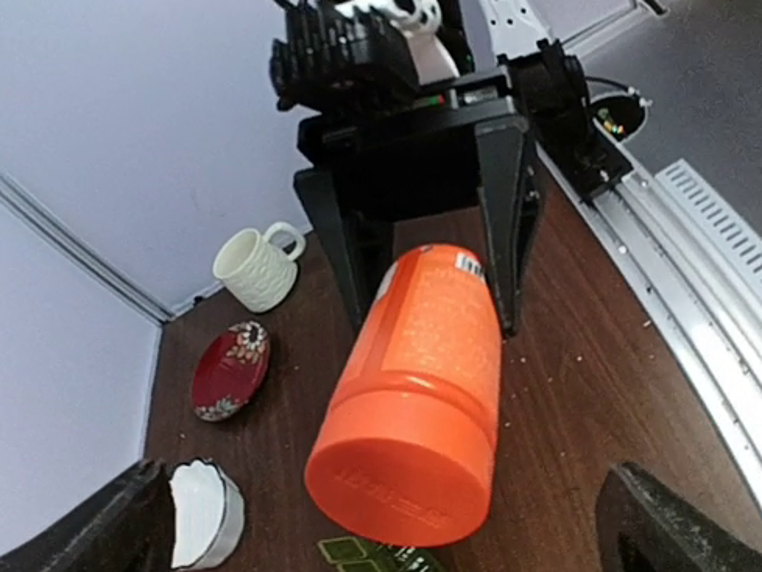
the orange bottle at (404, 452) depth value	12 centimetres.
